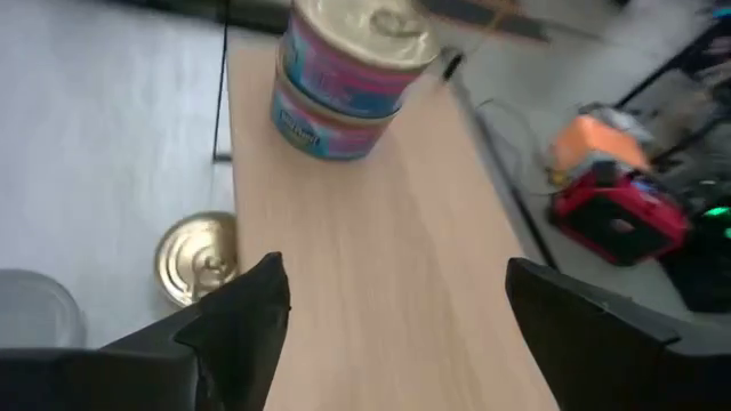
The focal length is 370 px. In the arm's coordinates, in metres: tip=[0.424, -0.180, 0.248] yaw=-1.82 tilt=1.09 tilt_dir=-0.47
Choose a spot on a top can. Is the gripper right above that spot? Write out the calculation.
Top can: at (374, 29)
Spot straight below the gripper: (314, 363)
Offset right in the picture ~ -0.009 m, after correcting for the viewing angle (in raw pixels, the point is right of the landing spot)
Offset up in the picture ~ 0.145 m
Picture right, in the arm's axes = (cos(yaw), sin(yaw)) = (cos(-1.82), sin(-1.82)) = (-0.247, -0.969)
Picture up, in the arm's axes = (-sin(yaw), cos(yaw)) = (0.969, -0.247)
Move = offset right * picture right + offset up * picture up = -0.009 * (-0.247, -0.969) + 0.145 * (0.969, -0.247) = (0.143, -0.027) m
New position = tip + move = (0.424, -0.180) + (0.143, -0.027) = (0.567, -0.207) m
Length of the move = sqrt(0.143**2 + (-0.027)**2) = 0.146 m
Lined up (within 0.02 m)? 0.146 >= 0.02, so no
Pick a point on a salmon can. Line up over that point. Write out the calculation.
Salmon can: at (361, 49)
Spot straight below the gripper: (314, 363)
Offset right in the picture ~ -0.015 m, after correcting for the viewing angle (in raw pixels, the point is right of the landing spot)
Offset up in the picture ~ 0.123 m
Picture right, in the arm's axes = (cos(yaw), sin(yaw)) = (cos(-1.82), sin(-1.82)) = (-0.247, -0.969)
Picture up, in the arm's axes = (-sin(yaw), cos(yaw)) = (0.969, -0.247)
Move = offset right * picture right + offset up * picture up = -0.015 * (-0.247, -0.969) + 0.123 * (0.969, -0.247) = (0.123, -0.016) m
New position = tip + move = (0.424, -0.180) + (0.123, -0.016) = (0.547, -0.196) m
Length of the move = sqrt(0.123**2 + (-0.016)**2) = 0.124 m
Already lined up (within 0.02 m)? 0.124 >= 0.02, so no
